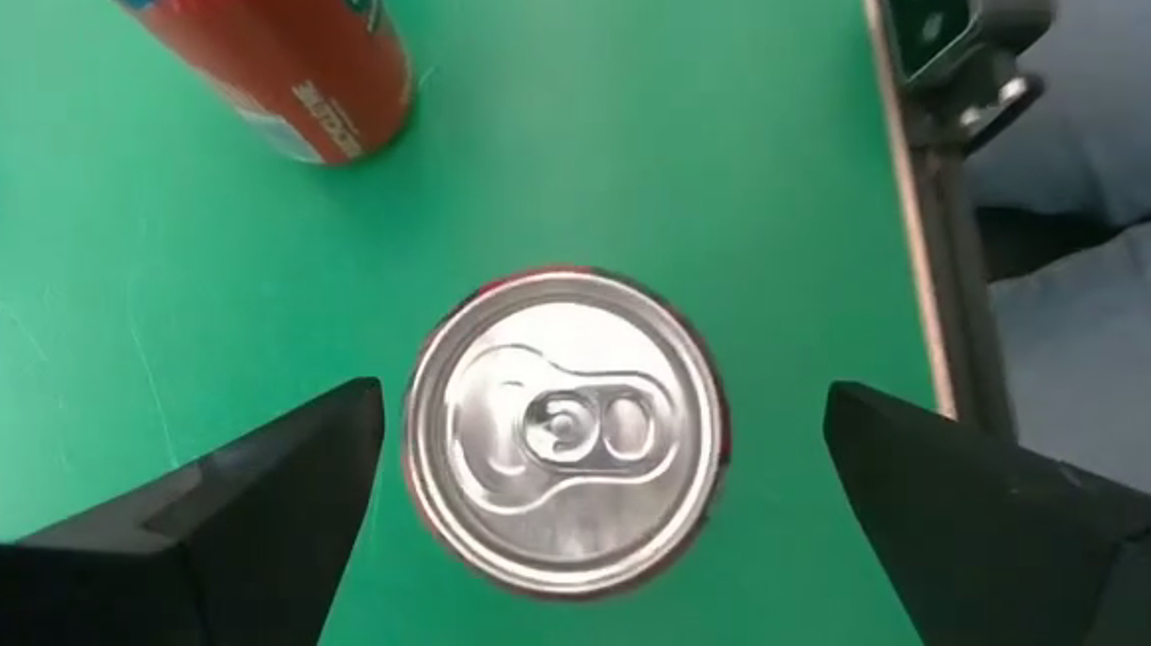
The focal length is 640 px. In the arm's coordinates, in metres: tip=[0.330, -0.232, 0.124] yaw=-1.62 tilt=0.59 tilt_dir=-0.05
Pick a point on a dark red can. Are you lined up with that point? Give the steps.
Dark red can: at (563, 427)
Where the gripper would land: (608, 406)
Gap right in the image ≈ -0.007 m
Gap up in the image ≈ -0.003 m
Image right, in the arm's axes = (cos(yaw), sin(yaw)) = (cos(-1.62), sin(-1.62)) = (-0.049, -0.999)
Image up, in the arm's axes = (-sin(yaw), cos(yaw)) = (0.999, -0.049)
Move = gap right × image right + gap up × image up = -0.007 × (-0.049, -0.999) + (-0.003) × (0.999, -0.049) = (-0.003, 0.007) m
Goal = tip + move = (0.330, -0.232) + (-0.003, 0.007) = (0.327, -0.225) m
Distance to move = √((-0.003)² + 0.007²) = 0.008 m
Lined up (within 0.02 m)? 0.008 < 0.02, so yes
